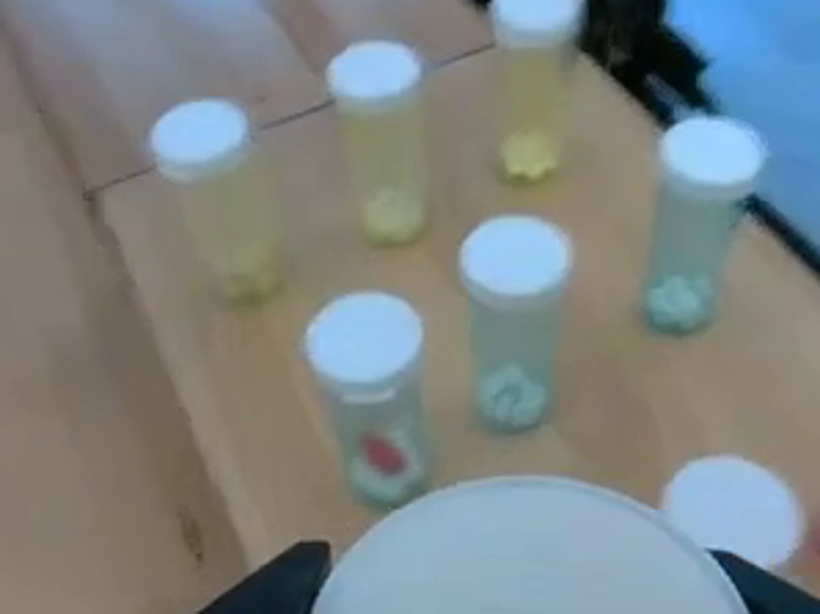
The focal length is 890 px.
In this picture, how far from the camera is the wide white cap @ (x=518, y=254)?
Approx. 21.4 centimetres.
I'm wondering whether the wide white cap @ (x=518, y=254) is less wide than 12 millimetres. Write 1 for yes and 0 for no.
0
